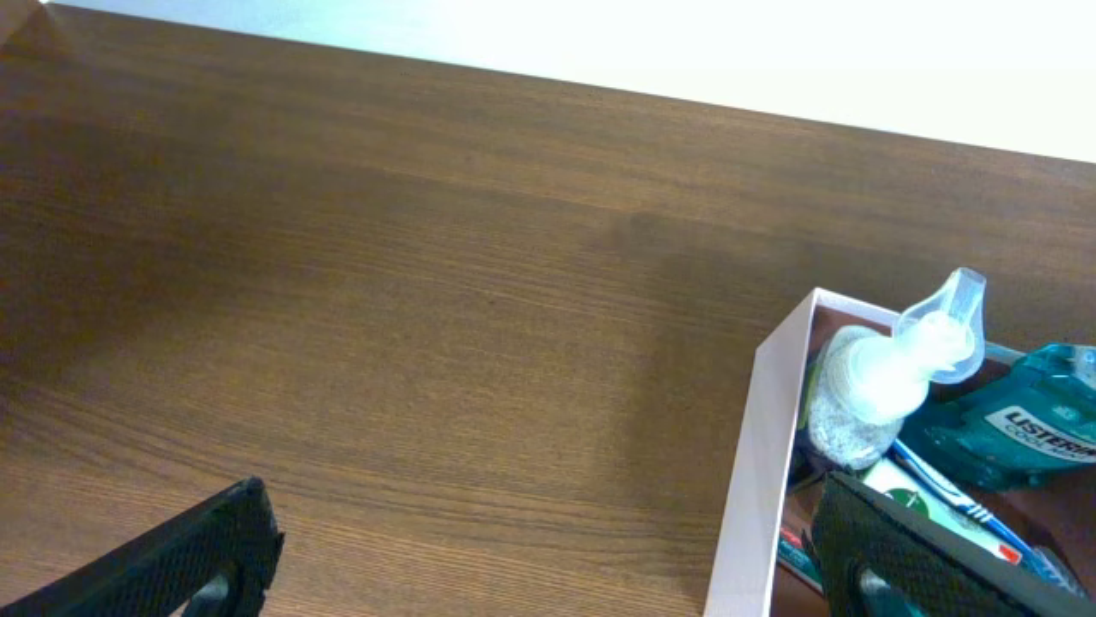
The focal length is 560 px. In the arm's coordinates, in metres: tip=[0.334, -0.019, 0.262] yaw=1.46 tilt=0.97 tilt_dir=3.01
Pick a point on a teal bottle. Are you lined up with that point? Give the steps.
Teal bottle: at (1006, 436)
Where the gripper would land if it went straight down: (527, 588)
Offset right in the picture ≈ 0.275 m
Offset up in the picture ≈ 0.078 m
Picture right, in the arm's axes = (cos(yaw), sin(yaw)) = (cos(1.46), sin(1.46)) = (0.111, 0.994)
Picture up, in the arm's axes = (-sin(yaw), cos(yaw)) = (-0.994, 0.111)
Move = offset right · picture right + offset up · picture up = 0.275 · (0.111, 0.994) + 0.078 · (-0.994, 0.111) = (-0.047, 0.282) m
New position = tip + move = (0.334, -0.019) + (-0.047, 0.282) = (0.287, 0.263) m
Length of the move = √((-0.047)² + 0.282²) = 0.286 m
Lined up (within 0.02 m)? 0.286 ≥ 0.02, so no
